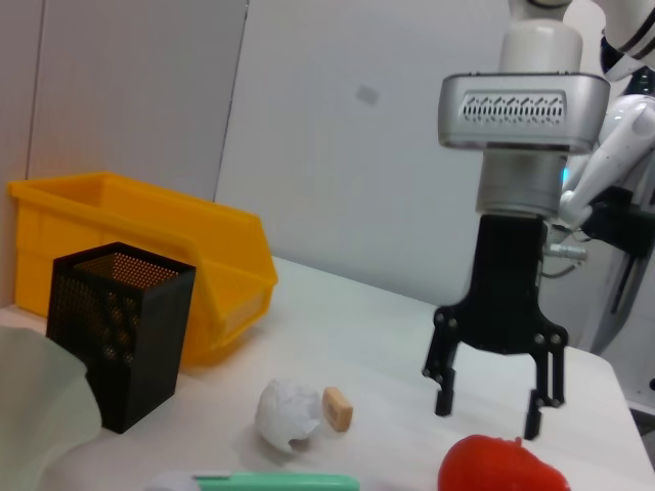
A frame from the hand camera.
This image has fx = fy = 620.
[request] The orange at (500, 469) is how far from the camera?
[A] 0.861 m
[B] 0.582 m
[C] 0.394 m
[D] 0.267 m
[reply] [C]
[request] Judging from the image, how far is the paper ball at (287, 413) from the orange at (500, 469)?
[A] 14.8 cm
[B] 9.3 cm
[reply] [A]
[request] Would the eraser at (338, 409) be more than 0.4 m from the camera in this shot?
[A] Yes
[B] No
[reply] [A]
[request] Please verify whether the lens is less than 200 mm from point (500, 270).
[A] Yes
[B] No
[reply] [B]
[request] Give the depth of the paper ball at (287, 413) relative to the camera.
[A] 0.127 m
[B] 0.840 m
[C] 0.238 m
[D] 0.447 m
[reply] [D]
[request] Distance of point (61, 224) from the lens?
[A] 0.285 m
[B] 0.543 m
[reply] [B]
